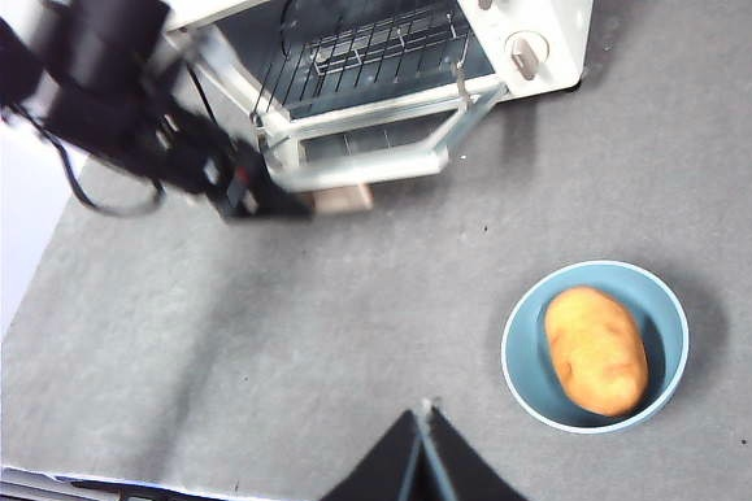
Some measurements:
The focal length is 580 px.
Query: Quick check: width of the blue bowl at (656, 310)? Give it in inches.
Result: I'd put it at 4.7 inches.
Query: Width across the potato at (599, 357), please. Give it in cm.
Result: I'd say 5.7 centimeters.
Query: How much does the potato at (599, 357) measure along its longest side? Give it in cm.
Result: About 8.9 centimeters.
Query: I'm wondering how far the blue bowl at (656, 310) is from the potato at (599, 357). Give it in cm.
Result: Just about 5.8 centimeters.
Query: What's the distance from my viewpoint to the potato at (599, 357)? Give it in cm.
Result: It's 36.8 centimeters away.
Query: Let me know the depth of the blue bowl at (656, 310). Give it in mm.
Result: Approximately 391 millimeters.
